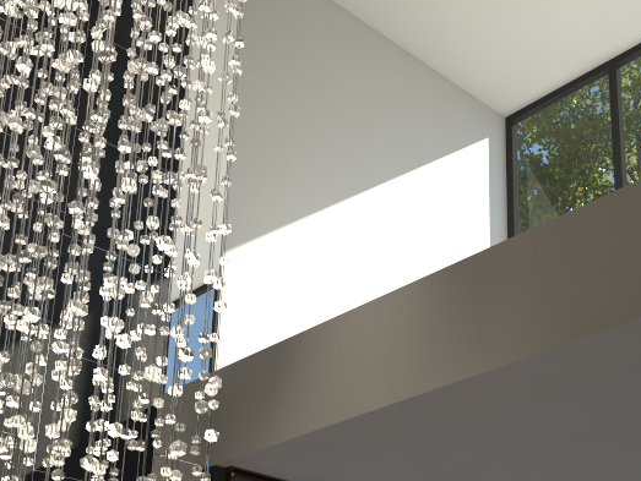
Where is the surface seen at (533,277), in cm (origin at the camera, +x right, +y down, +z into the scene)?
(76, 13, 381)

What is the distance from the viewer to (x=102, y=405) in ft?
9.12

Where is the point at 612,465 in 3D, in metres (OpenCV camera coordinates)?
(1.35, 1.03, 4.74)

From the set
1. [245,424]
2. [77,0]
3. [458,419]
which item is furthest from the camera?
[245,424]

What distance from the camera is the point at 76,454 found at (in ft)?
15.0

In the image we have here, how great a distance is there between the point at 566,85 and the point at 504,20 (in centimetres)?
78

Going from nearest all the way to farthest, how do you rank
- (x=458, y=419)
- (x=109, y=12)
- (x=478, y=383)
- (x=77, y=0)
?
(x=109, y=12) → (x=77, y=0) → (x=478, y=383) → (x=458, y=419)

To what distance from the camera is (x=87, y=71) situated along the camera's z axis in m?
5.40

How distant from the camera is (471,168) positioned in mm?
7317

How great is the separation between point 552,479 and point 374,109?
2.78m

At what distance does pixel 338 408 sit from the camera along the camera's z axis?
439 cm

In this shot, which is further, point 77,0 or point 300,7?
point 300,7

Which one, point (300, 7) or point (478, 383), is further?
point (300, 7)

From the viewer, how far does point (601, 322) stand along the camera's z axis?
3.49 m

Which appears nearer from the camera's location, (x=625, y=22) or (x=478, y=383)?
(x=478, y=383)

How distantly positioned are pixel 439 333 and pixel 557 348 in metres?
0.59

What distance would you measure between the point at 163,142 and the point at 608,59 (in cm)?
431

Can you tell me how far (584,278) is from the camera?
3.63 metres

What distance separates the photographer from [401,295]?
434cm

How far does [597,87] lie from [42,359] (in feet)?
15.6

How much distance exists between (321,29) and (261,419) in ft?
9.27

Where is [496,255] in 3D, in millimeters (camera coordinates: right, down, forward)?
(661, 57, 4000)

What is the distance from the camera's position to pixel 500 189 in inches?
294
